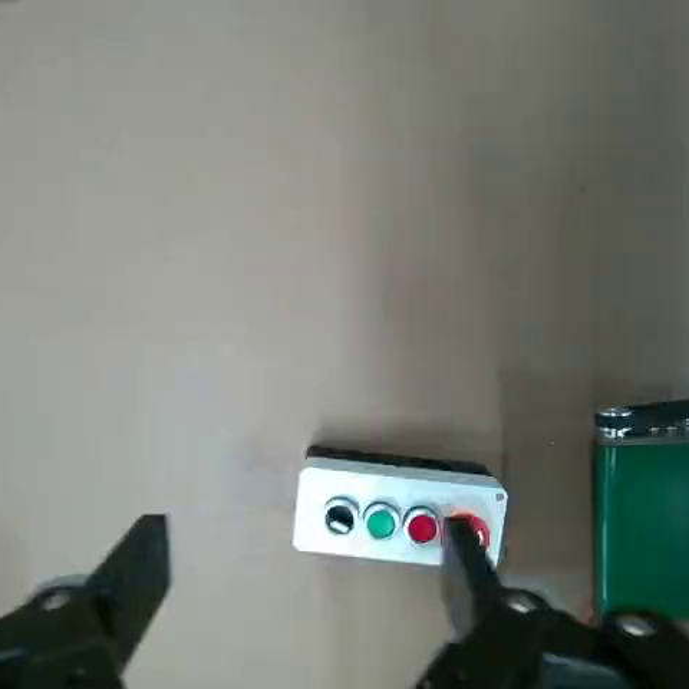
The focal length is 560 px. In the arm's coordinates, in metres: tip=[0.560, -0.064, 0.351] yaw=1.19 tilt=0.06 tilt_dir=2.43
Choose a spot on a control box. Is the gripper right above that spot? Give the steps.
Control box: pixel (402, 517)
Where the gripper would land: (328, 379)
Offset right in the picture ≈ 0.061 m
Offset up in the picture ≈ -0.106 m
Picture right, in the arm's axes = (cos(yaw), sin(yaw)) = (cos(1.19), sin(1.19)) = (0.372, 0.928)
Picture up, in the arm's axes = (-sin(yaw), cos(yaw)) = (-0.928, 0.372)
Move = offset right × picture right + offset up × picture up = 0.061 × (0.372, 0.928) + (-0.106) × (-0.928, 0.372) = (0.121, 0.017) m
Target = tip + move = (0.560, -0.064) + (0.121, 0.017) = (0.681, -0.047) m
Length of the move = √(0.121² + 0.017²) = 0.122 m
Lined up (within 0.02 m)? 0.122 ≥ 0.02, so no
